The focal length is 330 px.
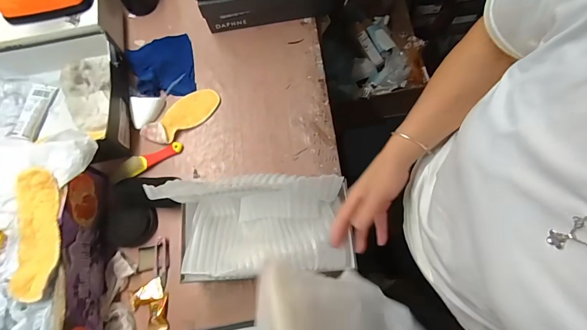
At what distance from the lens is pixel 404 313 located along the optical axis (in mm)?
438

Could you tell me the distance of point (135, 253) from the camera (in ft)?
2.128

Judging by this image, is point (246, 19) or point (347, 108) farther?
point (347, 108)

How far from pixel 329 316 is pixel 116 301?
1.545ft

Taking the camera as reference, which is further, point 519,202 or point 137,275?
point 137,275

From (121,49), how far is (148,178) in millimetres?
314

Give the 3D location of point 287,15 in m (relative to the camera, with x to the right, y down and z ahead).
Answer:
(-0.015, -0.358, 0.791)

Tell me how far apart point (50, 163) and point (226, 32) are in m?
0.466

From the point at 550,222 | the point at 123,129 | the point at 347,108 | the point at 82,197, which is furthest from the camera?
the point at 347,108

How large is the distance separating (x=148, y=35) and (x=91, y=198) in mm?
413

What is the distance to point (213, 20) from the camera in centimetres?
75.7

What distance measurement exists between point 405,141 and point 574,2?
0.252 meters

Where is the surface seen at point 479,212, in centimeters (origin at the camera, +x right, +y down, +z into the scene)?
(17.0, 4.3, 30.3)

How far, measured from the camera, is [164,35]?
0.803 meters

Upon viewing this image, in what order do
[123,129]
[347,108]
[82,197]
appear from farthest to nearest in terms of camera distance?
[347,108]
[123,129]
[82,197]

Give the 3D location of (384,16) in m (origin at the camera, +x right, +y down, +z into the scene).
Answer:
(0.357, -0.583, 1.296)

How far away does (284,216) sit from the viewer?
601 mm

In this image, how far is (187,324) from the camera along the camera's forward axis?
0.610 meters

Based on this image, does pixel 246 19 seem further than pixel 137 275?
Yes

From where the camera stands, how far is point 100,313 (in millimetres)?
605

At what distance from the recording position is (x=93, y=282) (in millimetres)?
602

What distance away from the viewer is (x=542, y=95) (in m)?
0.238

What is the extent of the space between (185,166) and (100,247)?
0.222 meters
